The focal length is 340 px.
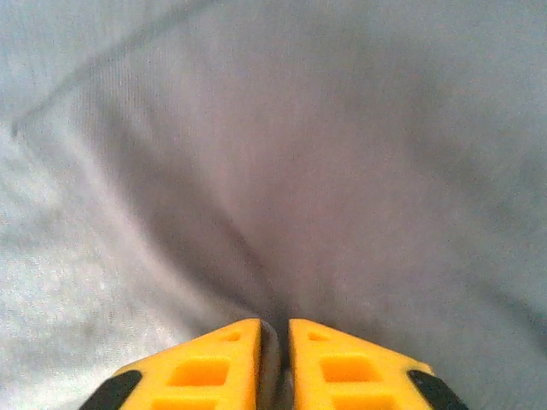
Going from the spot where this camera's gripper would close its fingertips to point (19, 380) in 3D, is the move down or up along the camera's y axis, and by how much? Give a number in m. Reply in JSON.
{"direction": "down", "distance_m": 0.030}

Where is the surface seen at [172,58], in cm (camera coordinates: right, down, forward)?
(-3.1, -4.6, 10.3)

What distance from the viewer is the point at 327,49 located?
0.100 metres

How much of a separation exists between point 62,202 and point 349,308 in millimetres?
105

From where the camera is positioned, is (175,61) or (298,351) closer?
(298,351)

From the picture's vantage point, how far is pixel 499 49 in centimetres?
9.7

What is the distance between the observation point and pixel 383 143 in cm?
10.4

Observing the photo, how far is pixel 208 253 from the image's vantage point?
115 mm

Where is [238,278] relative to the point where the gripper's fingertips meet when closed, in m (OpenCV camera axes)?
(-0.013, -0.011, 0.022)

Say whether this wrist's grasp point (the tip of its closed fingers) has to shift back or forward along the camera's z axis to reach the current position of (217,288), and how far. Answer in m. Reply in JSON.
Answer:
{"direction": "forward", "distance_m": 0.023}

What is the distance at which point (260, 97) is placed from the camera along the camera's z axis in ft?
0.341

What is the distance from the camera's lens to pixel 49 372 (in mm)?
126

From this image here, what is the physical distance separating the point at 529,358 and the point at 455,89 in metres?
0.094

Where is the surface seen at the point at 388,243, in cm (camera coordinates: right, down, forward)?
(3.8, 1.2, 11.0)

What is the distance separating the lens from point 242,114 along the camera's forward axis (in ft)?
0.345

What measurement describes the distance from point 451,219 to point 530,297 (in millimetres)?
38

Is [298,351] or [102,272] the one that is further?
[102,272]

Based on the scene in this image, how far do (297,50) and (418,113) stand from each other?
4.1 cm

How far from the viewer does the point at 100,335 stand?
0.398 feet

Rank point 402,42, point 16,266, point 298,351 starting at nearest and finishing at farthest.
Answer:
point 298,351, point 402,42, point 16,266

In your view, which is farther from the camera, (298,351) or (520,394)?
(520,394)

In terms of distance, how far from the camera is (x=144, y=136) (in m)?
0.108

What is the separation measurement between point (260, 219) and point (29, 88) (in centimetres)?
8.6

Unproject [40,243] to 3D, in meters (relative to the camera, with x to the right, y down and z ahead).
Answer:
(-0.082, 0.012, 0.117)

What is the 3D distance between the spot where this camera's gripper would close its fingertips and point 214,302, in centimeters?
3.2

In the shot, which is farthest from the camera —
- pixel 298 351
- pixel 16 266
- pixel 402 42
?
pixel 16 266

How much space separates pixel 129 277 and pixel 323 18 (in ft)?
0.345
